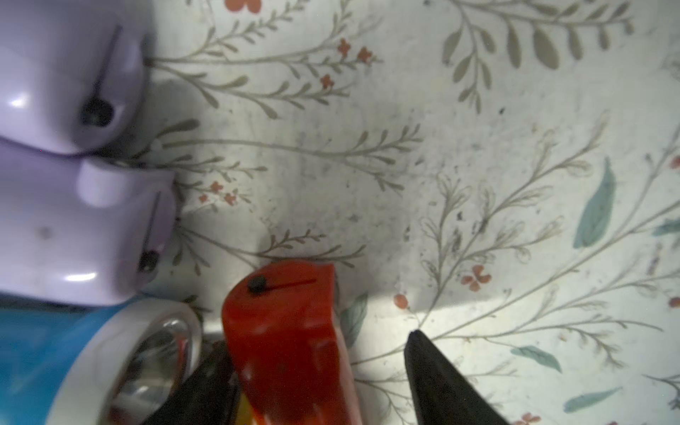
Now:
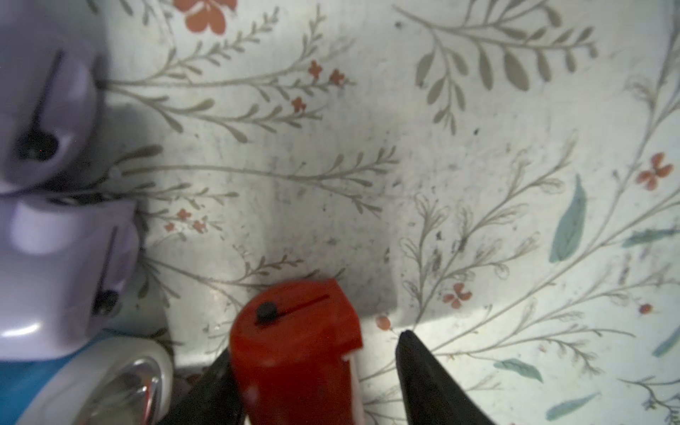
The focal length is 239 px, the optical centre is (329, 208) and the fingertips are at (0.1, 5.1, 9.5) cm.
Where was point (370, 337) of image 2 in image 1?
[387, 315]
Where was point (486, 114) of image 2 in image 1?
[513, 93]
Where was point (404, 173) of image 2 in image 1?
[427, 151]
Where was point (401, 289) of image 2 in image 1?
[419, 269]
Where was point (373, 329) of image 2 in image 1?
[390, 307]
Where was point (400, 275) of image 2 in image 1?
[419, 254]
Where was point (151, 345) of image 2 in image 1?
[184, 308]
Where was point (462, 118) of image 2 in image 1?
[487, 97]
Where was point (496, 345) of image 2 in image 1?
[513, 331]
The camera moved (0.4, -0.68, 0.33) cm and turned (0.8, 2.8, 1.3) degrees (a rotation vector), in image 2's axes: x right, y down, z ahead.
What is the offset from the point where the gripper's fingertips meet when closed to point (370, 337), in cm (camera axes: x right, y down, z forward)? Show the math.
Match in image 1: (387, 315)
Lens distortion: small
Without the rotation = (387, 315) rotated by (-0.8, -2.8, -1.3) degrees = (378, 317)
Shift in y = 317 − 337 = -20 px
Pixels from centre = 317 − 208 = 109 px
Depth = (focal length × move down − pixels from centre × move ahead) / shift = (239 × (-0.68) − 109 × 0.33) / (-20) = (-162.52 − 35.97) / (-20) = -198.49 / (-20) = 9.9 cm
Right of the camera ≈ 1.7 cm
Down from the camera ≈ 5.0 cm
From the fingertips = (right, down, depth) − fingertips = (1.7, 5.0, 9.9) − (0.1, 5.1, 9.5) = (1.6, -0.1, 0.4) cm
Would closing now pinch that exact spot? yes
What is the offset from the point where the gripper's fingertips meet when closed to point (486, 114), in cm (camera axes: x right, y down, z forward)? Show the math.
Match in image 1: (513, 93)
Lens distortion: small
Without the rotation = (513, 93) rotated by (-0.8, -2.8, -1.3) degrees = (491, 97)
Shift in y = 97 − 114 = -17 px
Pixels from centre = 97 − 208 = -111 px
Depth = (focal length × move down − pixels from centre × move ahead) / shift = (239 × (-0.68) − (-111) × 0.33) / (-17) = (-162.52 − (-36.63)) / (-17) = -125.89 / (-17) = 7.4 cm
Right of the camera ≈ 4.9 cm
Down from the camera ≈ -2.7 cm
From the fingertips = (right, down, depth) − fingertips = (4.9, -2.7, 7.4) − (0.1, 5.1, 9.5) = (4.8, -7.8, -2.1) cm
Would closing now pinch that exact spot? no
